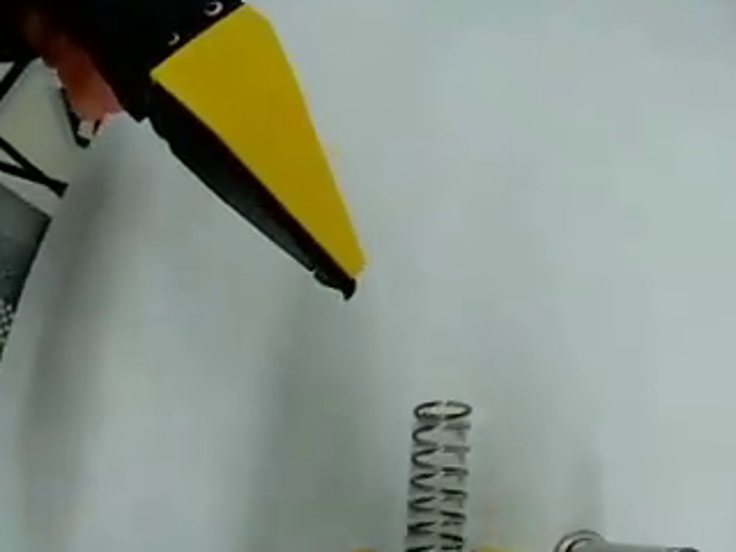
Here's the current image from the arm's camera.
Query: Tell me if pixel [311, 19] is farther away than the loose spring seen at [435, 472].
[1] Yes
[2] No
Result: [1]
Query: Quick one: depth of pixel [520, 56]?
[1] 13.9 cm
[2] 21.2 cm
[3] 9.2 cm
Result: [2]
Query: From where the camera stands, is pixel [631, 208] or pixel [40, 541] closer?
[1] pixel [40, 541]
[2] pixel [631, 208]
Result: [1]
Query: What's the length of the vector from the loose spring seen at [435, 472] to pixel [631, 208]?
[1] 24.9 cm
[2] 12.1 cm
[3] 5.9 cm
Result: [2]
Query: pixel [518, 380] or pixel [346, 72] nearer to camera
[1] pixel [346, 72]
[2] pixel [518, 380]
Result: [2]
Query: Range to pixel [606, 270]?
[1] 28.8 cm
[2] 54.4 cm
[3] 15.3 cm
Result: [3]
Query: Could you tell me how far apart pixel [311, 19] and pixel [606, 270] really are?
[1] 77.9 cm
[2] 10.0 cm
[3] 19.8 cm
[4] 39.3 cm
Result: [3]
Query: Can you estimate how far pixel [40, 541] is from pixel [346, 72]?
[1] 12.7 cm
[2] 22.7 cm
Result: [2]
